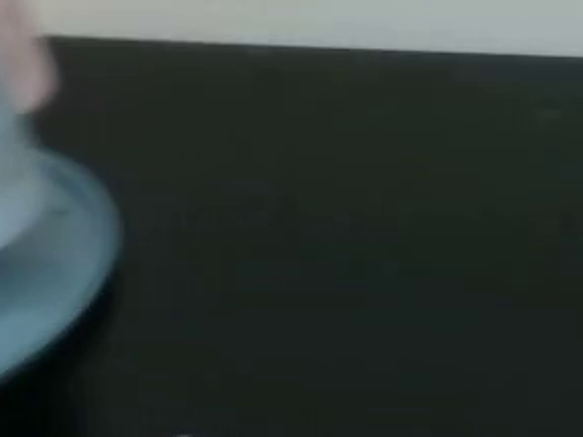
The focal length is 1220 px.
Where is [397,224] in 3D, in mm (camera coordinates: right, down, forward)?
(43, 3, 499)

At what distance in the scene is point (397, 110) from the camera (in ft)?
1.864

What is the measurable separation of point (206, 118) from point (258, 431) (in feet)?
0.649

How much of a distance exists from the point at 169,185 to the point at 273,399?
136mm

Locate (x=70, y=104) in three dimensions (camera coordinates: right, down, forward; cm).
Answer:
(-10.3, -5.3, 58.1)

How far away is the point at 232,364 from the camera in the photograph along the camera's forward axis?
0.439m

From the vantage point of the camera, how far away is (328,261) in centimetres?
48.3

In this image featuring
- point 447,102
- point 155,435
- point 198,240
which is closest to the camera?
point 155,435

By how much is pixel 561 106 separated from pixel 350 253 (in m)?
0.147

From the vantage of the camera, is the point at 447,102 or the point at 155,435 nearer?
the point at 155,435

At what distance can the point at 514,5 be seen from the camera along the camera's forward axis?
1.968 ft

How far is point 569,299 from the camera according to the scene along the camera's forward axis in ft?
1.501

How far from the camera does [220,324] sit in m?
0.456

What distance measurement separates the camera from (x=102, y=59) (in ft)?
2.019

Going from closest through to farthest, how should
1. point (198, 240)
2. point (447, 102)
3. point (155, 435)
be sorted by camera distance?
point (155, 435) < point (198, 240) < point (447, 102)

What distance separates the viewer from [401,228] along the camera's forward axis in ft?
1.632

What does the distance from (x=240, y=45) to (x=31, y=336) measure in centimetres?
22.8

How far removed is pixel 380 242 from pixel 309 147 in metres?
0.075

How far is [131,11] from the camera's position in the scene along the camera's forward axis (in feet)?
2.084

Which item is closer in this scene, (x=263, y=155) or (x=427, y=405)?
(x=427, y=405)

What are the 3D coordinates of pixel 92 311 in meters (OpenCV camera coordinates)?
(-0.074, 0.035, 0.464)

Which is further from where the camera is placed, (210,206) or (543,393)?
(210,206)
